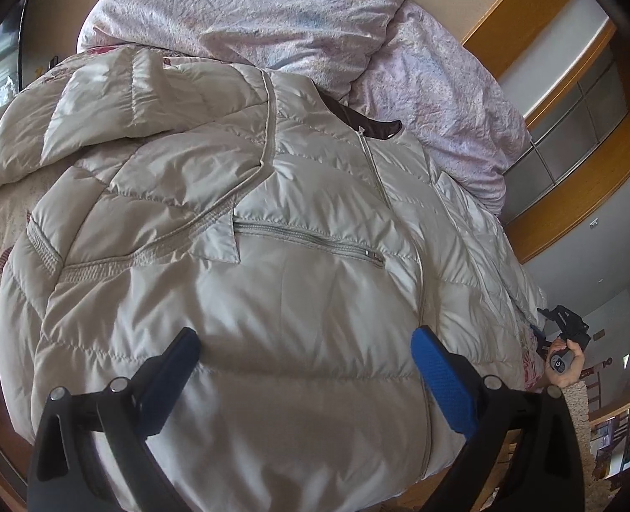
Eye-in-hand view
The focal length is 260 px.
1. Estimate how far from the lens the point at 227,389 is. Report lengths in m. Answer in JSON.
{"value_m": 0.100}
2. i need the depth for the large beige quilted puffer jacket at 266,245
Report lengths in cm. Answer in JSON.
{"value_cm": 15.4}
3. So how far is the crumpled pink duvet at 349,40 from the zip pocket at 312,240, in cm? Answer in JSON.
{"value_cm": 41.8}
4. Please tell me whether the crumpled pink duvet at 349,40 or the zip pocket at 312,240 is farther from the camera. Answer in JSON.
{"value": "crumpled pink duvet"}
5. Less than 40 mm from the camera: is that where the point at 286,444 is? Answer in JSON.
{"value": false}
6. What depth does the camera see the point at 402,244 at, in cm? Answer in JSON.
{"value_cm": 21.0}
